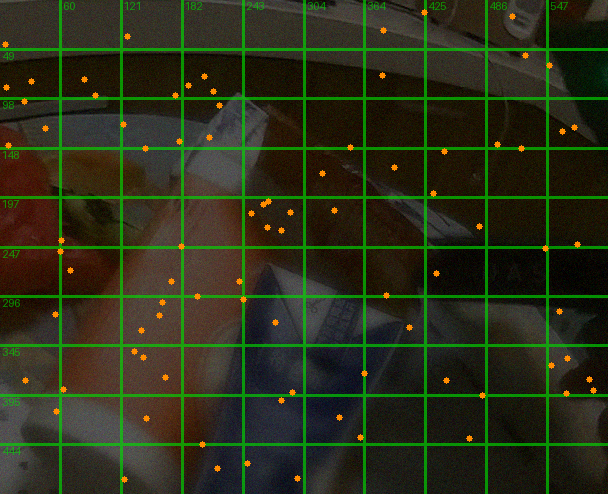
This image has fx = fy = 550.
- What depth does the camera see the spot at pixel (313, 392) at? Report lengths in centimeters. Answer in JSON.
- {"result_cm": 13.3}
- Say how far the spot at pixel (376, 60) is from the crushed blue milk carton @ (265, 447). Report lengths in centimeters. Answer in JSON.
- {"result_cm": 54.4}
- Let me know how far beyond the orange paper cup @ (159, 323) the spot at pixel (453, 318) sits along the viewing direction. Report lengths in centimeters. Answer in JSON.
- {"result_cm": 16.5}
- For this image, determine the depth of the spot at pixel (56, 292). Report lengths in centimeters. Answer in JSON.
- {"result_cm": 24.0}
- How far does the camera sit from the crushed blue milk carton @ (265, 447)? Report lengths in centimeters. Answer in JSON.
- {"result_cm": 12.2}
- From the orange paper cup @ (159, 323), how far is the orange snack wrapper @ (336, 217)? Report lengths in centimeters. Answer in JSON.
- {"result_cm": 7.0}
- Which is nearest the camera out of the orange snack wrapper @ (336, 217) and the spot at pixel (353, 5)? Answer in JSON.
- {"result": "orange snack wrapper @ (336, 217)"}
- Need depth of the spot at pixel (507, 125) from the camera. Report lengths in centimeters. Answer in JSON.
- {"result_cm": 84.6}
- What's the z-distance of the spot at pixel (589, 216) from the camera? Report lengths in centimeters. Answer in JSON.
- {"result_cm": 79.2}
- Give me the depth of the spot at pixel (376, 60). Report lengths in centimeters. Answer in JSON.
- {"result_cm": 59.1}
